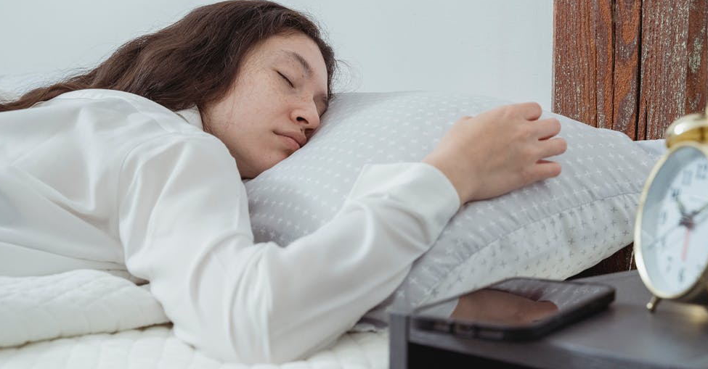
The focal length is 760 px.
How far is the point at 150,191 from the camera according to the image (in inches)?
36.6

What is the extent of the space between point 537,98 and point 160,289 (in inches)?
32.2

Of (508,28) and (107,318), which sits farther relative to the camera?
(508,28)

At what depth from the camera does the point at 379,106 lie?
117cm

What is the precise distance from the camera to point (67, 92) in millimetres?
1314

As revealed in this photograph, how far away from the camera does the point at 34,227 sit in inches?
40.3

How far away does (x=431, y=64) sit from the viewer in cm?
156

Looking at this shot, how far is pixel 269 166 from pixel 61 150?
0.33m

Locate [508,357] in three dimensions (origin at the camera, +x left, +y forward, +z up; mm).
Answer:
(-121, 589, -136)

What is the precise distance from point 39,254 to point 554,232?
0.67m

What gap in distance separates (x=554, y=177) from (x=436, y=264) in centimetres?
24

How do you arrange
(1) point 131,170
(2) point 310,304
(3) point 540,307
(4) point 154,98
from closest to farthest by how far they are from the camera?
1. (3) point 540,307
2. (2) point 310,304
3. (1) point 131,170
4. (4) point 154,98

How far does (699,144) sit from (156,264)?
582mm

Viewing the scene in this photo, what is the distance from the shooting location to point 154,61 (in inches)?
53.8

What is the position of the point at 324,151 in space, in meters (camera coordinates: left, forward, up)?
(0.04, 1.10, 0.05)

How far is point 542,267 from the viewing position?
958 mm

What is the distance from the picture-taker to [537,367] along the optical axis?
575 millimetres

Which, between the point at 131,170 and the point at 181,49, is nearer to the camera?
the point at 131,170

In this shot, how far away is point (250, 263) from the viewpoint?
2.63ft

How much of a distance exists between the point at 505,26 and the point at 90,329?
36.5 inches

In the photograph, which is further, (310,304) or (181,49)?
(181,49)

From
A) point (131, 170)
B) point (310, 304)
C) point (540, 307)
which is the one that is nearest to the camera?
point (540, 307)

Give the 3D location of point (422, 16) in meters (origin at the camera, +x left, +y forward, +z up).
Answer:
(-0.14, 1.57, 0.35)
